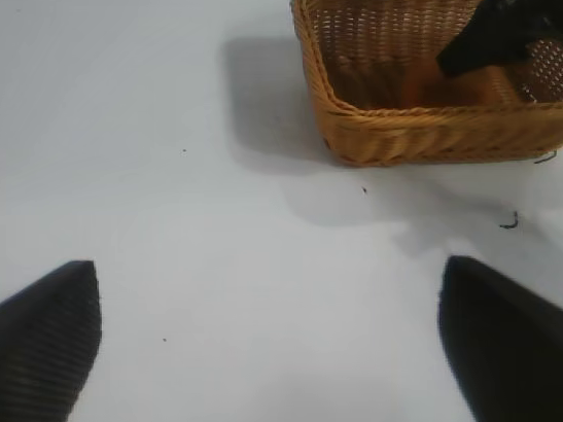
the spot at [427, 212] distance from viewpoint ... 45.6cm.
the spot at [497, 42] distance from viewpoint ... 41.9cm.
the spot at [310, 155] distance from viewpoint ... 48.4cm.
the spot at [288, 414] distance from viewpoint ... 35.0cm.
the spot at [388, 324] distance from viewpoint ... 39.3cm.
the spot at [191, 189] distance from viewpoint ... 45.2cm.
